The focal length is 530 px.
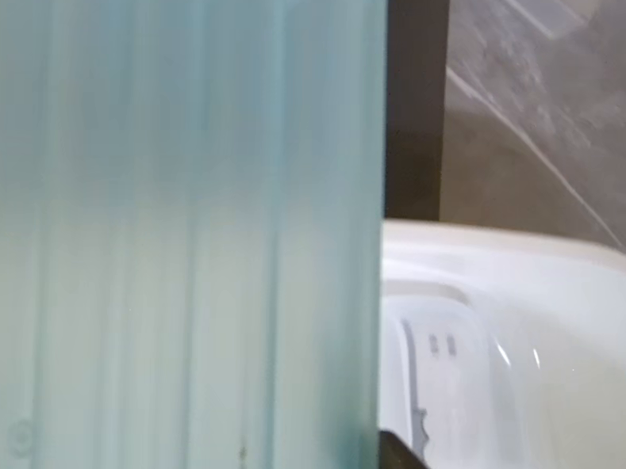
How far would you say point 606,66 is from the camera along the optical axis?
37.9cm

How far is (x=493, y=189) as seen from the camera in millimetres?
339

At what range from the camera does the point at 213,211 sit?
84 mm

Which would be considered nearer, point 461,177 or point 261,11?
point 261,11

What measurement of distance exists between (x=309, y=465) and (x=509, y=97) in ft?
0.983

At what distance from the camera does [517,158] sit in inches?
13.67

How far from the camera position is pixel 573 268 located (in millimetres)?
262

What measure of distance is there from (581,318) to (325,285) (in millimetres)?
243

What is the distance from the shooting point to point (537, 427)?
34.0 centimetres

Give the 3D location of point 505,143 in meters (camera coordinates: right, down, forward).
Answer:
(0.101, -0.051, 0.344)

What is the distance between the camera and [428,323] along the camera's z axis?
0.977 feet

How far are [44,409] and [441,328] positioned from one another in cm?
24.7

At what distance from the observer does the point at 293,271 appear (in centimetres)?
8.9

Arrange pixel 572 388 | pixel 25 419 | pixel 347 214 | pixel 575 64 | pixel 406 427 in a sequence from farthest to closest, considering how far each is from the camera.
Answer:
pixel 575 64, pixel 572 388, pixel 406 427, pixel 347 214, pixel 25 419

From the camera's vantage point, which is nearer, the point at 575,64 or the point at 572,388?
the point at 572,388

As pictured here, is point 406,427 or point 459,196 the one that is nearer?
point 406,427

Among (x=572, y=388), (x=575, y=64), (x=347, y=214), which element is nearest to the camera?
(x=347, y=214)

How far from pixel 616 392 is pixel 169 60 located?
0.942 ft

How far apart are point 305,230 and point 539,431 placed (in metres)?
0.288

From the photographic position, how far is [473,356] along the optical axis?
30.8 centimetres

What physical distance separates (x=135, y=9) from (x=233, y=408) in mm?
61

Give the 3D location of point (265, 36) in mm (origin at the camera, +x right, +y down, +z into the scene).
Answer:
(-8, -31, 88)

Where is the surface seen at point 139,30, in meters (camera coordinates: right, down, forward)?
(-0.028, -0.031, 0.081)
